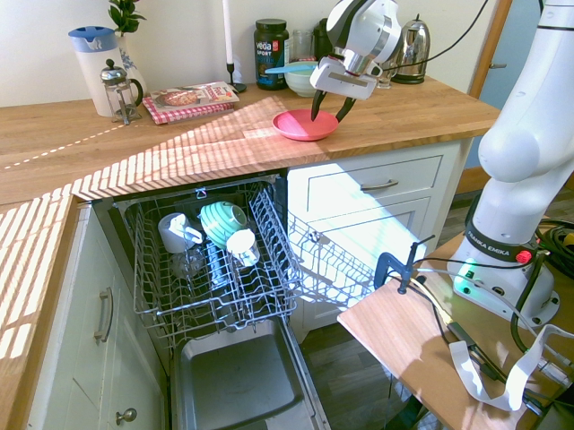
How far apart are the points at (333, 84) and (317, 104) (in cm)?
6.8
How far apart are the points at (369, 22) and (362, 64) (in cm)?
14.5
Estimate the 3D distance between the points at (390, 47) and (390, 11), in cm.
9.1
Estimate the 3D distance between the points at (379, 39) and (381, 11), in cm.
8.7
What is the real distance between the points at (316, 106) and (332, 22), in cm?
25.0
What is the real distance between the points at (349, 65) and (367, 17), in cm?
15.3
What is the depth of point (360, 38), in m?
0.791
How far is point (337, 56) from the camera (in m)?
0.919
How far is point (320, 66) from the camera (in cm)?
92.1
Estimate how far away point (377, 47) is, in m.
0.805
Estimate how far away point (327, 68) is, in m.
0.917
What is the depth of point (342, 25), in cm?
77.0
